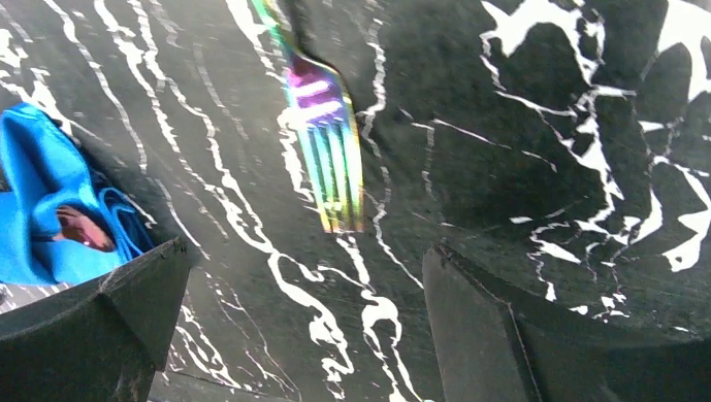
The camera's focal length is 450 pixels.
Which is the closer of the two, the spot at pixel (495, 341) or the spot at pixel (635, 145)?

The spot at pixel (495, 341).

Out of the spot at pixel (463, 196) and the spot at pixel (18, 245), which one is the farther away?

The spot at pixel (18, 245).

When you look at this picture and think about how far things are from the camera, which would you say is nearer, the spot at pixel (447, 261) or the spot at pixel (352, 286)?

The spot at pixel (447, 261).

